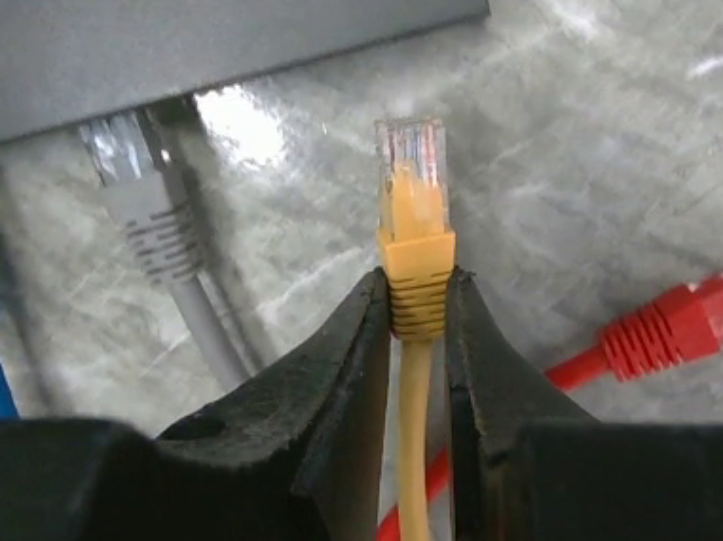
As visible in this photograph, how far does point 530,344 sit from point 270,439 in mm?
96

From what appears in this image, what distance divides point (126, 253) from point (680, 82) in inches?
4.71

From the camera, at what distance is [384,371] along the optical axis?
126mm

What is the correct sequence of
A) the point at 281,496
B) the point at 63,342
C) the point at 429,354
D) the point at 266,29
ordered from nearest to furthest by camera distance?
the point at 281,496
the point at 266,29
the point at 429,354
the point at 63,342

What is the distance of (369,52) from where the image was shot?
0.14 metres

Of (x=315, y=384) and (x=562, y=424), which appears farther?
(x=315, y=384)

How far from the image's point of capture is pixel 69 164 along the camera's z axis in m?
0.16

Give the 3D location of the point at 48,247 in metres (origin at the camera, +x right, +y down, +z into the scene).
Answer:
(-0.066, -0.005, 0.166)

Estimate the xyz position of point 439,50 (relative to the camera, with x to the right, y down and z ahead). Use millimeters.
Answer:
(15, -43, 143)

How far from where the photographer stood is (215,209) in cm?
15.9

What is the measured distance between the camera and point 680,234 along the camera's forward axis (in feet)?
0.49

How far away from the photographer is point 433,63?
0.14 metres

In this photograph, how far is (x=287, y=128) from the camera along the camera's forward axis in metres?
0.15

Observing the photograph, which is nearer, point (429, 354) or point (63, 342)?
point (429, 354)

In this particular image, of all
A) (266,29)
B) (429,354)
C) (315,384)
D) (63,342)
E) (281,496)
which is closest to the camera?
(281,496)

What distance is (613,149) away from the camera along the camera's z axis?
145 millimetres

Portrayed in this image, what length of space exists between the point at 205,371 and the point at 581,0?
0.364ft

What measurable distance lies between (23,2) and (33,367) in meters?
0.08

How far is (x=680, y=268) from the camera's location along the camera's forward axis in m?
0.15

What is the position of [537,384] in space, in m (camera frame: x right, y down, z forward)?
(0.022, 0.014, 0.091)

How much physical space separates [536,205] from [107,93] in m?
0.08

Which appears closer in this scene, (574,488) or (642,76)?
(574,488)
